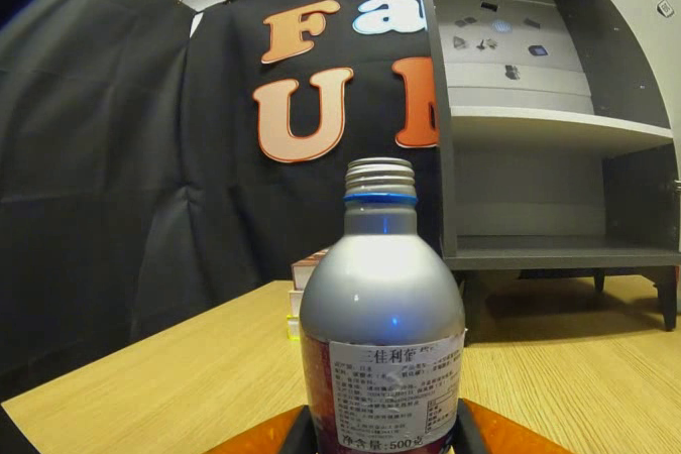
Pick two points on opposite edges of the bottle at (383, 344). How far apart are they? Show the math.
Physical span: about 5.4 cm
Edge pixels: (302, 344), (462, 344)
Span in the image = 462 - 302 = 160 px
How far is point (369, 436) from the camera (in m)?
0.096
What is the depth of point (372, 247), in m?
0.105
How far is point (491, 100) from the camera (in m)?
0.603
